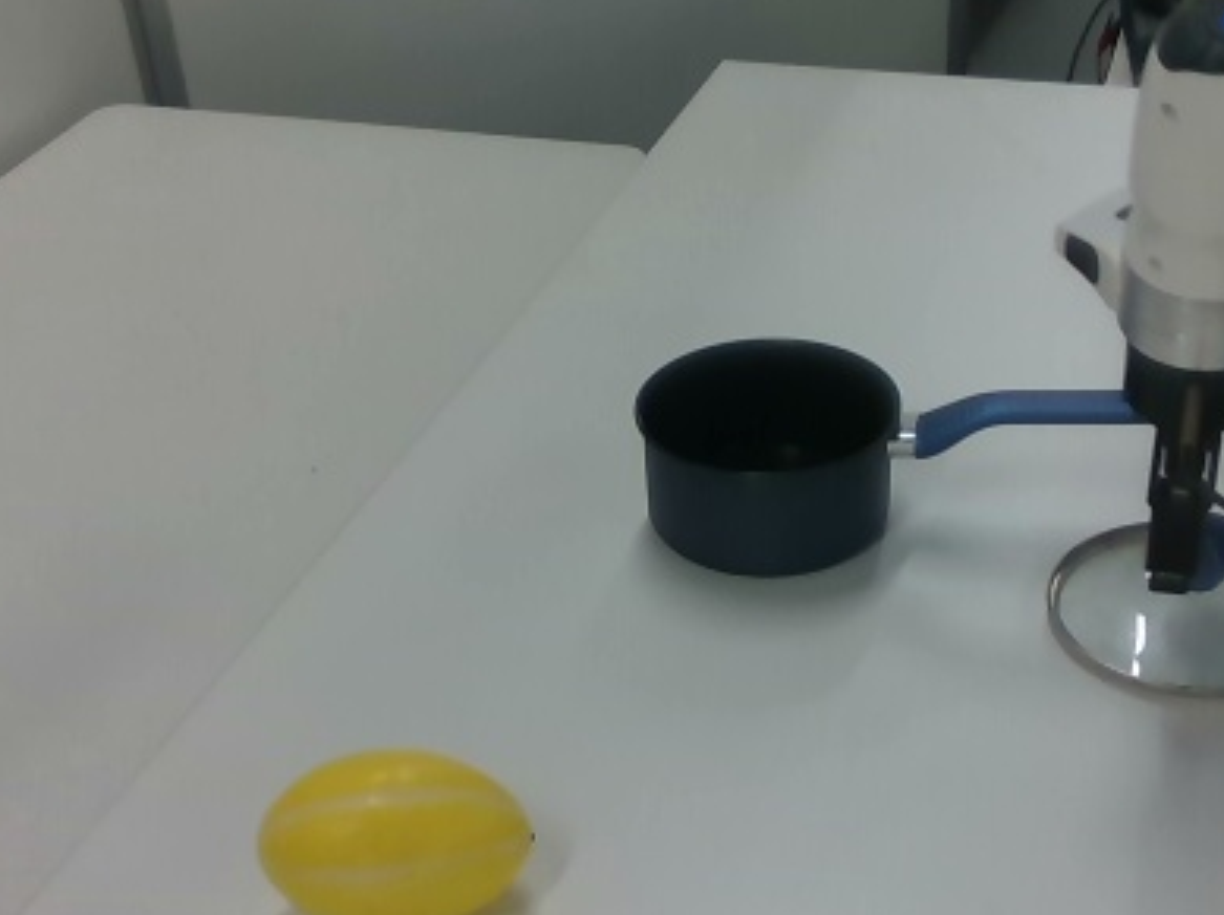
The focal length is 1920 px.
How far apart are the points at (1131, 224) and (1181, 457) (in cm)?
14.2
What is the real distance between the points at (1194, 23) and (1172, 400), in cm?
20.8
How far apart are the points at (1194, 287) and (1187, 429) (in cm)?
10.4
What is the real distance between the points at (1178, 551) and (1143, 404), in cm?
8.6
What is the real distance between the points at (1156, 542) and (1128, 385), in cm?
8.5
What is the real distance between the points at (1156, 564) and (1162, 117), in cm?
26.5
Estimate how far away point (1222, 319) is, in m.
0.93
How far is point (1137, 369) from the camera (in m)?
1.00
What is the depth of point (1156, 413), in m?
1.00
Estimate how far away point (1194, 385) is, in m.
0.98
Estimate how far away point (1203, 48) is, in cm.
84.6
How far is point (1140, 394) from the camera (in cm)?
100.6
